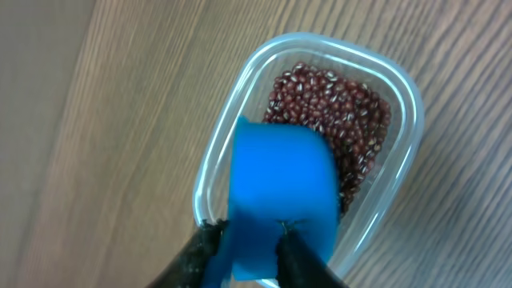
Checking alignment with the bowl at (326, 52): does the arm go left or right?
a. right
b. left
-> a
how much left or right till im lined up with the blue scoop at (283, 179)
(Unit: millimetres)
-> Right: 13 mm
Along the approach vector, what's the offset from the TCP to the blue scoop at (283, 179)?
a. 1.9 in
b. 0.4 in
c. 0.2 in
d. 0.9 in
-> d
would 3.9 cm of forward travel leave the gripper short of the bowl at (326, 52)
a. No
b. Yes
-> b
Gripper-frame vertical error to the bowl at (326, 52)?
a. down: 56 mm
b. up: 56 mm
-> b
